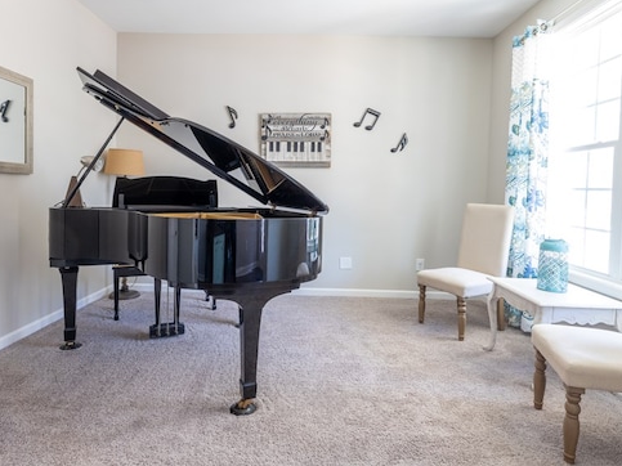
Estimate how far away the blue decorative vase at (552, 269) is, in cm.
218.9
